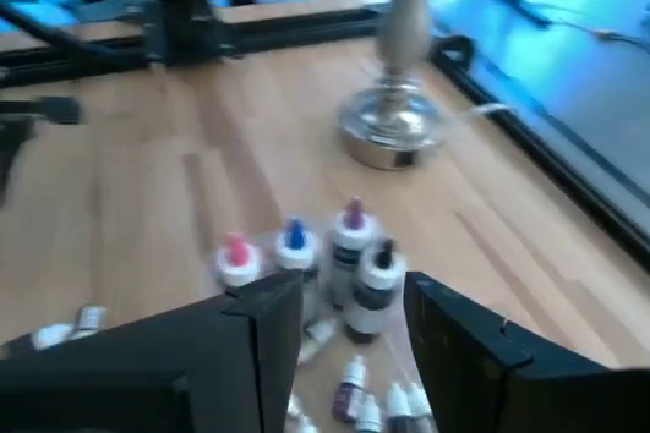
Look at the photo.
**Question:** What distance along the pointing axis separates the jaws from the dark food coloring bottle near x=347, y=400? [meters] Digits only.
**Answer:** 0.127

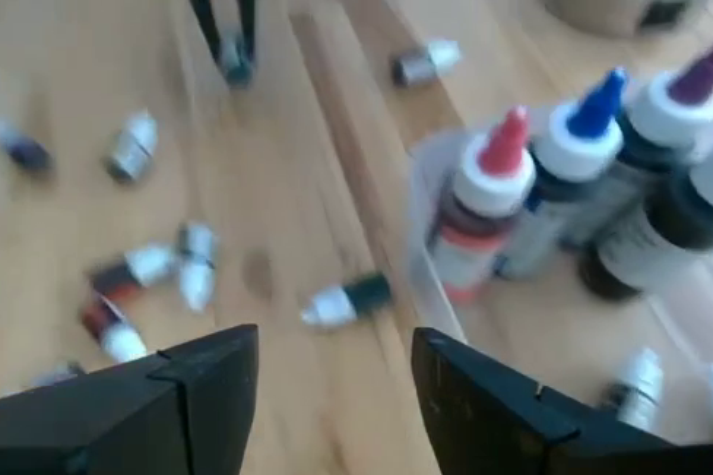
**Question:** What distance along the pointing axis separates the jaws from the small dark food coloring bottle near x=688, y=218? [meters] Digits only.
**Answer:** 0.086

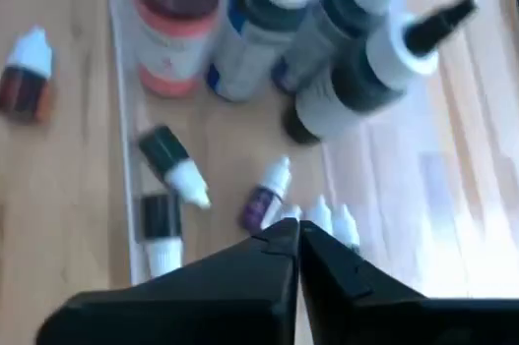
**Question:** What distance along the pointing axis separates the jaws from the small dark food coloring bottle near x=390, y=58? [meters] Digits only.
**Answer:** 0.044

